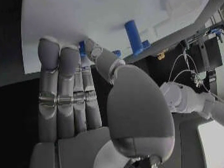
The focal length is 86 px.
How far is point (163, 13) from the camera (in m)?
0.115
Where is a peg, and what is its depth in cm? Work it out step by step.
Pixel: (133, 31)
Endpoints: (129, 21), (139, 53)
Span in the image = √((139 - 129)² + (53 - 21)²) = 34 px
True span ≈ 4.3 cm
Distance = focal length · true span / span in the image = 86 · 4.3 / 34 = 10.9 cm
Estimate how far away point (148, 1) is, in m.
0.087
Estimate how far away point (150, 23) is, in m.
0.146
